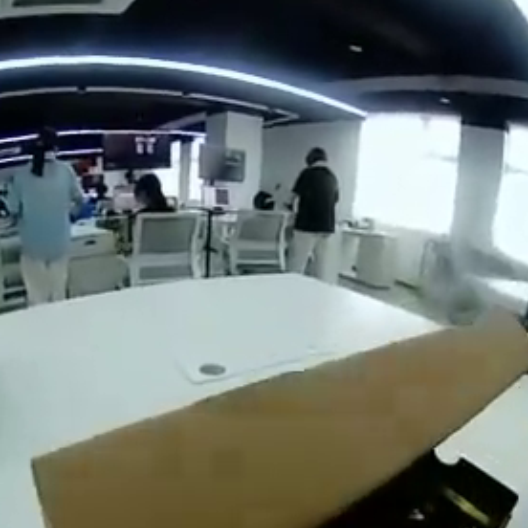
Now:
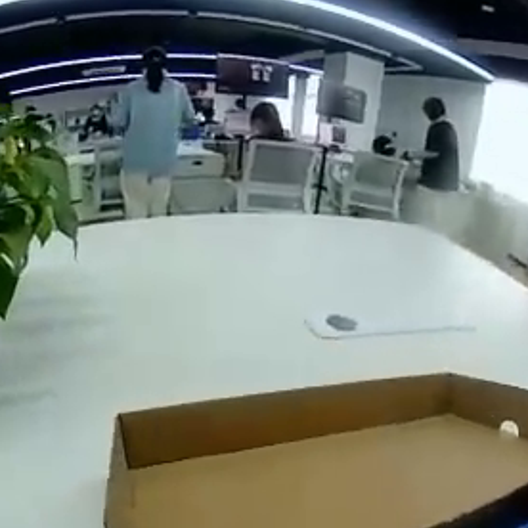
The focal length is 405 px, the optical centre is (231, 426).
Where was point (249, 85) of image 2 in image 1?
[134, 159]
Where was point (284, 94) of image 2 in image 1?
[167, 163]
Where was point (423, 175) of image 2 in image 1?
[298, 221]
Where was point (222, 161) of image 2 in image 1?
[114, 238]
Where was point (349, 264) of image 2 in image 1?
[223, 319]
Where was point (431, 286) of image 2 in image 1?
[298, 323]
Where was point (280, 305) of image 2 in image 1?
[162, 362]
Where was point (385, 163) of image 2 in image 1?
[266, 217]
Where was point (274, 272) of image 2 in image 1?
[157, 336]
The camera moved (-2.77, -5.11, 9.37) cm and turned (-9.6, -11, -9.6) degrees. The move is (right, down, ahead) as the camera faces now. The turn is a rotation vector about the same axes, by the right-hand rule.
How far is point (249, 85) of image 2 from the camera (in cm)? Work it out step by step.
Same point in image 1: (134, 159)
Lens distortion: too large to triangulate
Depth by eye: about 217.4 cm
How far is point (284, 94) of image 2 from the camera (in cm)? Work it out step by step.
Same point in image 1: (167, 163)
Lens distortion: too large to triangulate
Depth by eye: about 228.4 cm
